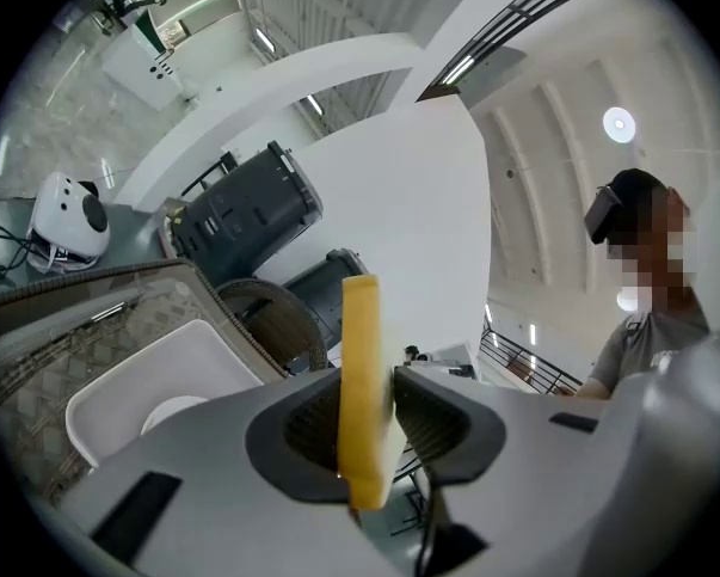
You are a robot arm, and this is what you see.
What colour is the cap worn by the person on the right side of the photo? The cap is black.
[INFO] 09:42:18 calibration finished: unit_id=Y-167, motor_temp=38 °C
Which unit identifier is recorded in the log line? The recorded unit identifier is Y-167.
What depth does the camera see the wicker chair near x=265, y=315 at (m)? 0.64 m
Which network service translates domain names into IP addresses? The Domain Name System (DNS)
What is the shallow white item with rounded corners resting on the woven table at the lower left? A plastic tray
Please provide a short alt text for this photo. A wide-angle view shows a gripper holding a block in a bright indoor space while a person stands nearby.
